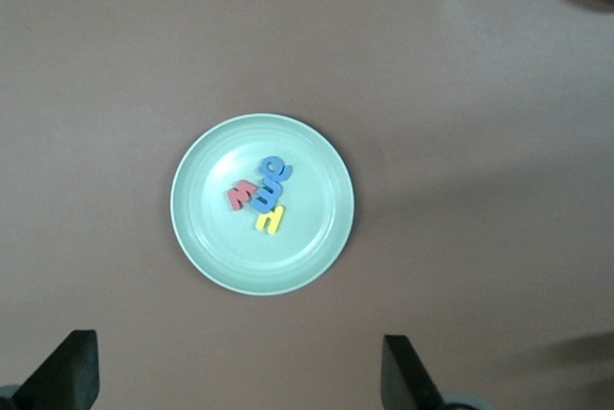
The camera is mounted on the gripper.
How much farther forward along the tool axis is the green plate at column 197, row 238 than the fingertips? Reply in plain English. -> 37.6 cm or so.
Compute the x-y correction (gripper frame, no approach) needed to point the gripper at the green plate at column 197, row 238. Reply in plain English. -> Go 7.4 cm to the left and 4.1 cm down.
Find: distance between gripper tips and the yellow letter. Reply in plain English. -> About 38.0 cm straight-line.
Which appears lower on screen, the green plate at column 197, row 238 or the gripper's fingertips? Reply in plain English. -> In the picture, the gripper's fingertips appear lower than the green plate at column 197, row 238.
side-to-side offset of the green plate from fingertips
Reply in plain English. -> Just about 7.4 cm to the left.
